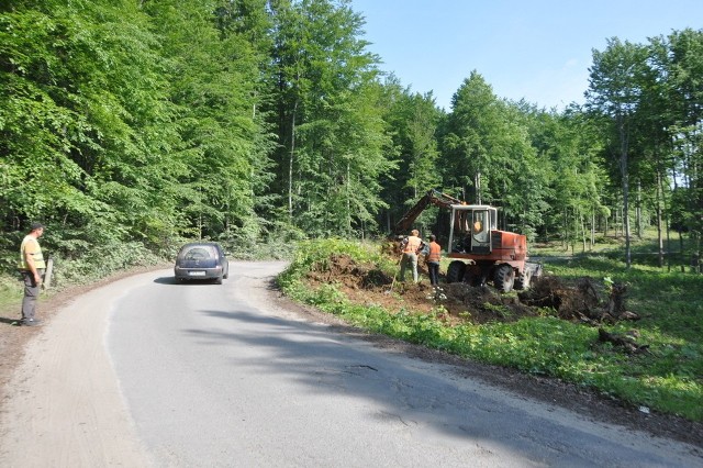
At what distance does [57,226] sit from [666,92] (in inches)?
1354

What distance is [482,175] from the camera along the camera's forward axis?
164 ft

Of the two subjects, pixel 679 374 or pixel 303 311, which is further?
pixel 303 311

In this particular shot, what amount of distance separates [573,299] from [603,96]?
24.3 m

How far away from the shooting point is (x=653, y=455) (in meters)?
3.94

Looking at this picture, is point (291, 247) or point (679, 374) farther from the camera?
point (291, 247)

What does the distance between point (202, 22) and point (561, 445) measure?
103ft

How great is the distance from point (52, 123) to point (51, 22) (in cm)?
296

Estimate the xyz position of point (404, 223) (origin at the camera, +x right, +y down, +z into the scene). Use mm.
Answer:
(2216, -434, 18500)

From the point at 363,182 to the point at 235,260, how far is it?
17.7m

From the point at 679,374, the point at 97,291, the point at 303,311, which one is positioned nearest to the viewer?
the point at 679,374

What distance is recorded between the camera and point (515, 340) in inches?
354

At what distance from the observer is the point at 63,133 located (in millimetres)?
14773

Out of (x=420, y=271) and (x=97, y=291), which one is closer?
(x=97, y=291)

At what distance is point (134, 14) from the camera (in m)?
19.4

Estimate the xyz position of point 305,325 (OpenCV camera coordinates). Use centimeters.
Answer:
(-98, 197, 956)

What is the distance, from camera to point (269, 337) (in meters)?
8.15

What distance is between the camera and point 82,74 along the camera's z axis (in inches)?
613

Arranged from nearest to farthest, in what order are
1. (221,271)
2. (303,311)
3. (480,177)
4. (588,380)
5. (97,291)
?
(588,380), (303,311), (97,291), (221,271), (480,177)

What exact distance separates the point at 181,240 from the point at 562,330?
2228 centimetres

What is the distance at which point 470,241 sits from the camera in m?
16.6

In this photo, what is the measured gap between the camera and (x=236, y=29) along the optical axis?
3562cm

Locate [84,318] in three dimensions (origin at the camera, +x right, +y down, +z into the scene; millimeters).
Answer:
(-5846, 1837, 9719)
